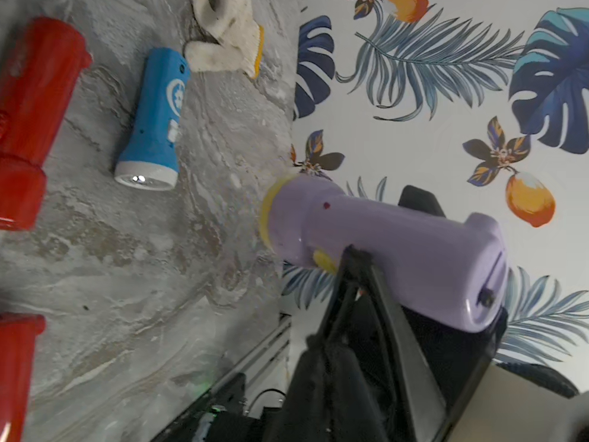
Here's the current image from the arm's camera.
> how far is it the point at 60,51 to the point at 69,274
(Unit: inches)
approx 6.1 in
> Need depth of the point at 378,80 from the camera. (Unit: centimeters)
Roughly 74.6 cm from the viewpoint.
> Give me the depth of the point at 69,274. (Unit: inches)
The depth is 12.8 in.
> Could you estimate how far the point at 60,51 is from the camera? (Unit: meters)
Roughly 0.247 m.
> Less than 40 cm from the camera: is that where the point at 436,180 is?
no
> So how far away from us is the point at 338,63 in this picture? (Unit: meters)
I'd say 0.775 m.
